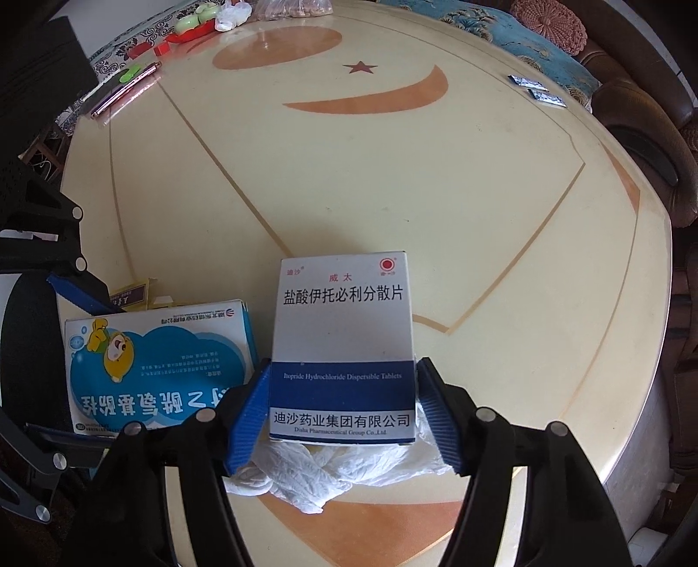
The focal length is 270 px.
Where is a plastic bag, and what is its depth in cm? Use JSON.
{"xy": [301, 475], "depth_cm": 9.2}
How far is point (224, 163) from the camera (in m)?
0.174
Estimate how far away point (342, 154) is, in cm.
17.2
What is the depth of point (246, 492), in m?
0.094
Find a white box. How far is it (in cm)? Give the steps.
Position in the image: (343, 359)
Endpoints: (273, 347), (412, 347)
Apparent span = 412 - 273 = 139 px
True span ≈ 5.6 cm
Depth = focal length · true span / apparent span = 270 · 5.6 / 139 = 10.9 cm
